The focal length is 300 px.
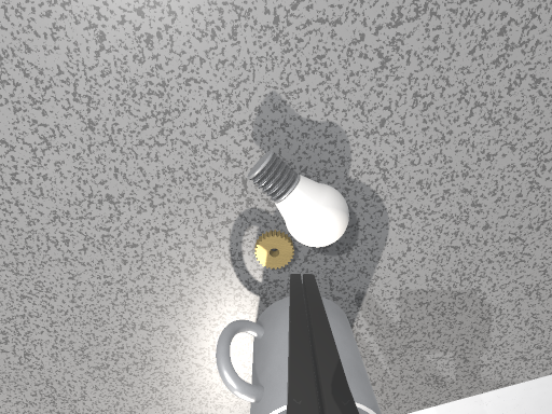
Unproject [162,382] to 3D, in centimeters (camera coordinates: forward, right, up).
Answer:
(29.9, -11.5, -17.7)

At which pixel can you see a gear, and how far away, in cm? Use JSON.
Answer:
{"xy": [276, 256], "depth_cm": 23.8}

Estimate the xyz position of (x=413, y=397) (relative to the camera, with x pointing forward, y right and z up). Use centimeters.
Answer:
(32.0, 14.9, -20.6)

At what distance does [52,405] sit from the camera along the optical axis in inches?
12.11

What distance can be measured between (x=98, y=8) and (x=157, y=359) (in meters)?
0.290

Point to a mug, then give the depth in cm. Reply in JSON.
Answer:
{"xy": [276, 359], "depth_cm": 21.1}

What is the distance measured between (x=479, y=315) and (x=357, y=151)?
20.5cm

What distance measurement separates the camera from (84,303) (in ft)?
0.852

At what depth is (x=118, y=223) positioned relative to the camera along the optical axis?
0.232 m

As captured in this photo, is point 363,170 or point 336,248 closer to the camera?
point 363,170

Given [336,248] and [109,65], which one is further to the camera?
[336,248]

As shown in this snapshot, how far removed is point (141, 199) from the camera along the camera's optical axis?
225mm

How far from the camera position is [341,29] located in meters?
0.186

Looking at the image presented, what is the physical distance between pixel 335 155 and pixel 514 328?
0.832 ft

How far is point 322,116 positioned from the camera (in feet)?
0.677

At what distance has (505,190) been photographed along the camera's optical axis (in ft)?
0.760

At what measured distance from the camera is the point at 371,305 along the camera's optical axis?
0.271 meters

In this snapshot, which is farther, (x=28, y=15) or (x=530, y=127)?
(x=530, y=127)

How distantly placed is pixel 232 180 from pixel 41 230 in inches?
6.16

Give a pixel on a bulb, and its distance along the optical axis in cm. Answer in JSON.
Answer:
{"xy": [302, 202], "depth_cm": 18.9}
